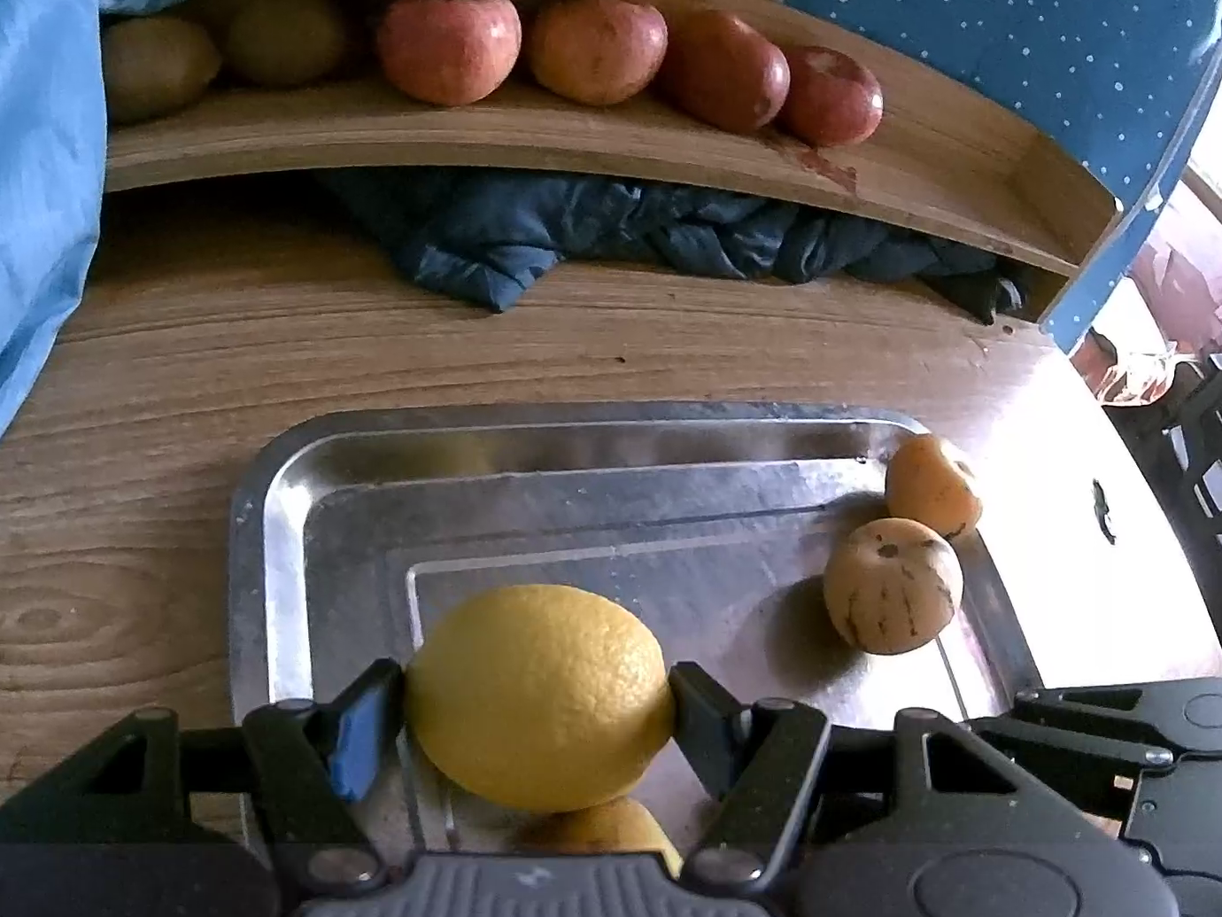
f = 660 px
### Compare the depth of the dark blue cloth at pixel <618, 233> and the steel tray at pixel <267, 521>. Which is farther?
dark blue cloth

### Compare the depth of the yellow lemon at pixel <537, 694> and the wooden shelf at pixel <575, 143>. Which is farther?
wooden shelf

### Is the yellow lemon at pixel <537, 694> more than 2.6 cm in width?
Yes.

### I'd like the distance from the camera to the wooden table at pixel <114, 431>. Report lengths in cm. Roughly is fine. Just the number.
21

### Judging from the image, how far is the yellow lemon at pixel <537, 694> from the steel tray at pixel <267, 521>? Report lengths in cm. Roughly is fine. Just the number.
11

